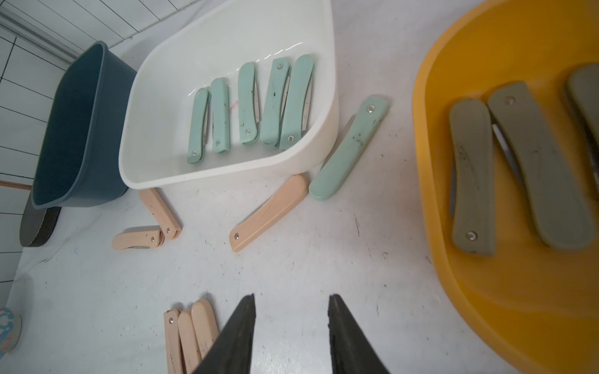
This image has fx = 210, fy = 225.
how far away is the loose mint-green knife at [350, 149] from the camera in this shot
I need it in cm. Answer in JSON.
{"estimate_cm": 18.2}
how far away is point [457, 327] from the camera in this shot
I need it in cm. Answer in JSON.
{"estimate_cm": 13.4}
how far away is point [412, 286] from the camera in this shot
I need it in cm. Answer in JSON.
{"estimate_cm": 14.9}
how far away is point [437, 314] from the camera in this shot
I need it in cm. Answer in JSON.
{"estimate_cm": 14.0}
how far away is point [414, 63] from the camera in this shot
I need it in cm. Answer in JSON.
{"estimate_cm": 17.7}
how far away is point [442, 307] from the camera in this shot
I need it in cm. Answer in JSON.
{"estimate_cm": 13.9}
